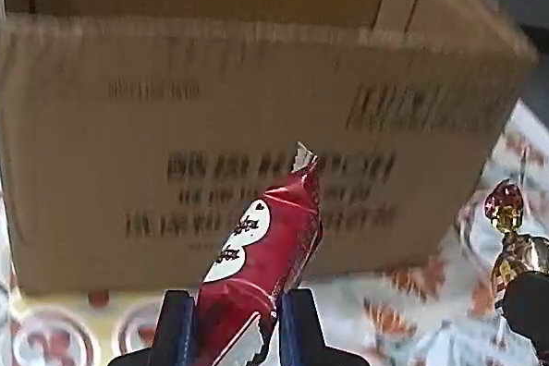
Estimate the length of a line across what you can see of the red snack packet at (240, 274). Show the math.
Real size: about 1.7 cm
Opposite edges: (214, 262), (281, 294)
Size in pixels = sqrt((281 - 214)^2 + (294 - 262)^2) = 74 px
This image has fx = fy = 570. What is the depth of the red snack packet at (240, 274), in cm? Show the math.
Depth = focal length * real size / size in pixels = 570 * 1.7 / 74 = 13.1 cm
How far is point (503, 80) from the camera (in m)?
0.230
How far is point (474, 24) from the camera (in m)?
0.274
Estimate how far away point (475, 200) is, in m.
0.387
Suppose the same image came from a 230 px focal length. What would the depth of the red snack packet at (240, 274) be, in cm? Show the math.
Depth = focal length * real size / size in pixels = 230 * 1.7 / 74 = 5.3 cm
